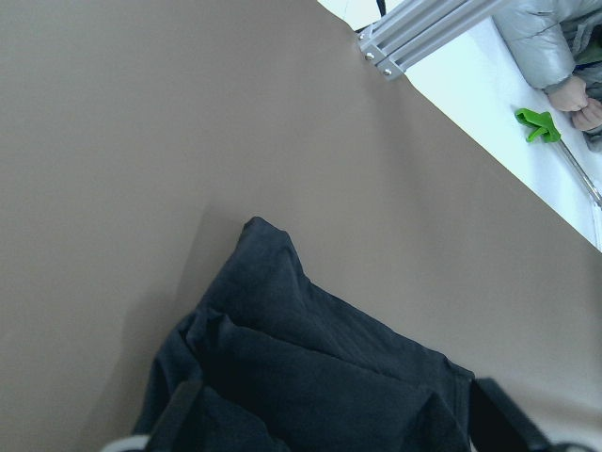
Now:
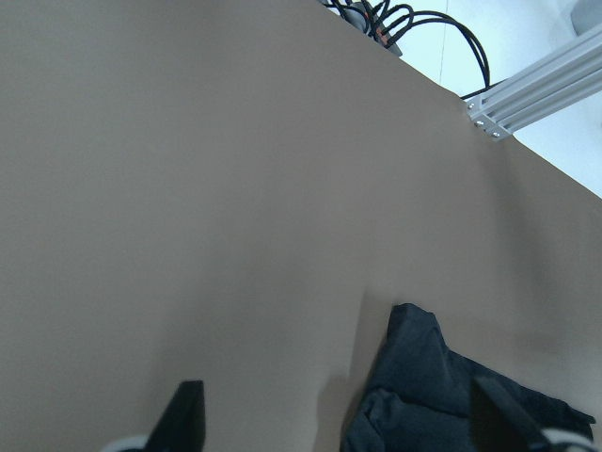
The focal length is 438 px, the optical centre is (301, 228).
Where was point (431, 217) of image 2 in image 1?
[302, 140]
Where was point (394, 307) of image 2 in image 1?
[244, 226]
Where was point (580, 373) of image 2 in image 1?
[461, 324]
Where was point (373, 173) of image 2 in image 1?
[235, 80]
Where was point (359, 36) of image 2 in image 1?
out of view
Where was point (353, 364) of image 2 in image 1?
[175, 278]
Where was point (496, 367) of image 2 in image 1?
[363, 305]
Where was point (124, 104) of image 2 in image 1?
out of view
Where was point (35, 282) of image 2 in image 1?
out of view
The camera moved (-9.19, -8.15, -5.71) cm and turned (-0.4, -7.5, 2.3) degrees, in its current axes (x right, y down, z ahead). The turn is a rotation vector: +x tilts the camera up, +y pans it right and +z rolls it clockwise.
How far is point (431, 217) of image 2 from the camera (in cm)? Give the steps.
Same point in image 1: (302, 140)
Lens distortion: small
Without the rotation = (302, 140) rotated by (0.4, 7.5, -2.3) degrees = (356, 135)
Shift in y = 135 - 217 = -82 px
Pixels from centre = 135 - 228 = -93 px
Depth = (focal length × move down - pixels from centre × move ahead) / shift = (438 × (-8.15) - (-93) × (-5.71)) / (-82) = (-3569.7 - 531.03) / (-82) = -4100.73 / (-82) = 50.0 cm
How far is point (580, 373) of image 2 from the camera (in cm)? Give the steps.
Same point in image 1: (461, 324)
Lens distortion: small
Without the rotation = (461, 324) rotated by (0.4, 7.5, -2.3) degrees = (533, 318)
Shift in y = 318 - 373 = -55 px
Pixels from centre = 318 - 228 = 90 px
Depth = (focal length × move down - pixels from centre × move ahead) / shift = (438 × (-8.15) - 90 × (-5.71)) / (-55) = (-3569.7 - (-513.9)) / (-55) = -3055.8 / (-55) = 55.6 cm
